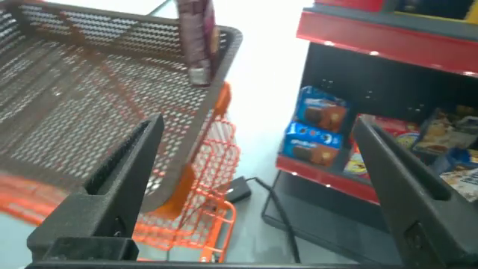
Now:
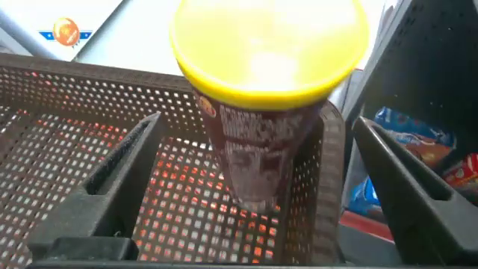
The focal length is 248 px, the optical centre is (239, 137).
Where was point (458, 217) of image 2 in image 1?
on the gripper
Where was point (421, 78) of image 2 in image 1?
[325, 59]
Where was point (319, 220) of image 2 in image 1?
[224, 73]
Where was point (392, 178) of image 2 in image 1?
on the gripper
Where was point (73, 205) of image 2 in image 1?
on the gripper
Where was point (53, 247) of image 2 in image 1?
on the gripper
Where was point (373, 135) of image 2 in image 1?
on the gripper
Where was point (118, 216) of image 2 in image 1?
on the gripper
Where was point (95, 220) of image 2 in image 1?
on the gripper
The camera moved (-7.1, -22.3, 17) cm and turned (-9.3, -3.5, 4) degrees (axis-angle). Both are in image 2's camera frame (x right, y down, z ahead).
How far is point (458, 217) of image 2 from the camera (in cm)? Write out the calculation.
In image 1: it moves with the camera, so can't triangulate
Depth by eye ≈ 7.3 cm
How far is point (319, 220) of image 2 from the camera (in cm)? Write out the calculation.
In image 1: (224, 73)
Lens distortion: small
Without the rotation = (224, 73) rotated by (9.3, 3.5, -4) degrees = (233, 29)
Parallax in y = 29 − 220 = -191 px
Pixels from centre = 29 − 137 = -108 px
Depth = (focal length × move down − pixels from centre × move ahead) / parallax = (248 × (-22.3) − (-108) × 17) / (-191) = (-5530.4 − (-1836)) / (-191) = -3694.4 / (-191) = 19.3 cm
